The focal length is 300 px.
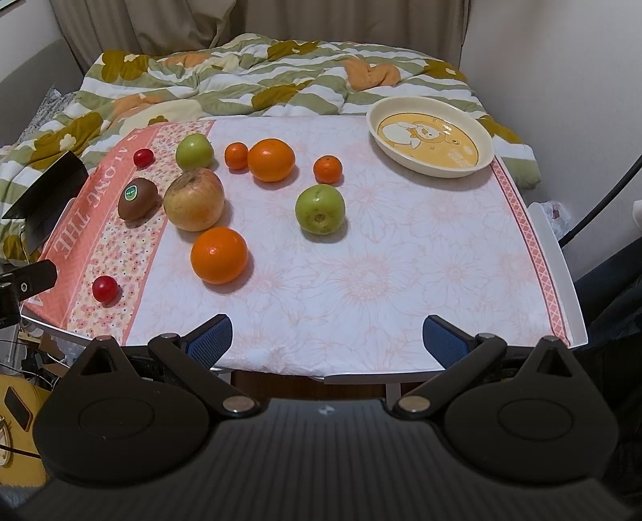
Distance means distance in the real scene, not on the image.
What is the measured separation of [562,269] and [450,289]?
0.151 m

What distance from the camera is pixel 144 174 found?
1.296 ft

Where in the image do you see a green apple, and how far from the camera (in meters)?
[320,209], 0.299 meters

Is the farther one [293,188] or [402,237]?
[293,188]

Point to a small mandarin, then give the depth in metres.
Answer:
(236, 155), 0.370 metres

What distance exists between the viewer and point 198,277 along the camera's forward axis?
0.299 metres

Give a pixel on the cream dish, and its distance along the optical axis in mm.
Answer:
(431,142), 425 mm

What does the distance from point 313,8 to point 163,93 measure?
856 millimetres

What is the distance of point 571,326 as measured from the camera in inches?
9.59

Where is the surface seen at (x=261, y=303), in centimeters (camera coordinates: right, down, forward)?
(-6.3, 5.3, 28.4)

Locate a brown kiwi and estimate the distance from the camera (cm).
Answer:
[137, 198], 32.0 cm

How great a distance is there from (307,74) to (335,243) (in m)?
0.845

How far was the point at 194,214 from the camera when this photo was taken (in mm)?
293

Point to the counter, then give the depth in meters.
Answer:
(401, 281), 0.301 meters

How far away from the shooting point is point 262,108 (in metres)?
0.819

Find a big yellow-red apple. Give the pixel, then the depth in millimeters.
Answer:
(194,205), 289 millimeters

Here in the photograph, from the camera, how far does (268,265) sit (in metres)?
0.309

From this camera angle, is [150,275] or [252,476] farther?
[150,275]

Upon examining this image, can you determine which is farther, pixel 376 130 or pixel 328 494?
pixel 376 130

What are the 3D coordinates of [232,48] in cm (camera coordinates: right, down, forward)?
(-41.4, -89.8, 107.7)

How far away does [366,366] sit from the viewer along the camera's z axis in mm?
251

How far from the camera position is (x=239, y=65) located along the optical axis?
100.2 cm

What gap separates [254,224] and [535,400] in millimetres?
324
